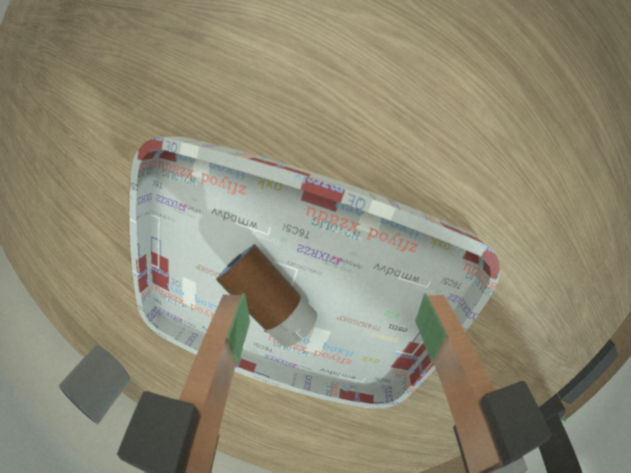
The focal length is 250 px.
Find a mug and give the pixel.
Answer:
(95,384)

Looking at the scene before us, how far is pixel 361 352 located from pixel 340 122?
168 millimetres

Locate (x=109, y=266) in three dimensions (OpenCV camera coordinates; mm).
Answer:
(-211, 31, 196)

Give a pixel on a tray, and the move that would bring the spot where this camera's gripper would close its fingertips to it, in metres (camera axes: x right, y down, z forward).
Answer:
(315, 253), offset (-0.010, -0.024, 0.043)

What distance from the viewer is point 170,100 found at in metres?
0.132

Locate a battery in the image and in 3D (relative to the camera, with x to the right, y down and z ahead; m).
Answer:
(268, 296), at (-0.027, 0.034, 0.137)

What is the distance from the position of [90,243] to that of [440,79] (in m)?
0.334

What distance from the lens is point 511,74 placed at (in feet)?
0.326

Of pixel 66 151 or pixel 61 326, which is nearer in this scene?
pixel 66 151

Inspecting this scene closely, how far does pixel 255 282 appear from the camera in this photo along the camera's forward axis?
0.442ft

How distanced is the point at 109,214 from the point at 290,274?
17.7 cm

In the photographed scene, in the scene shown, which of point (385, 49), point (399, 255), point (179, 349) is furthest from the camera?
point (179, 349)

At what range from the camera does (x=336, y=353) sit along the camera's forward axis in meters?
0.187

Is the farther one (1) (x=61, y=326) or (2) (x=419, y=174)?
(1) (x=61, y=326)

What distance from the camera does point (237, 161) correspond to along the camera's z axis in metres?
0.123

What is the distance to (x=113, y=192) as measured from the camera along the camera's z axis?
163 mm

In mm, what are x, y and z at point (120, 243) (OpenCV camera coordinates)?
(-180, 7, 182)

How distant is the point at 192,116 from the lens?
13.6cm

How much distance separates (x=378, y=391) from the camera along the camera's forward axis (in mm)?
199

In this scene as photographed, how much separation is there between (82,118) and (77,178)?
60 millimetres
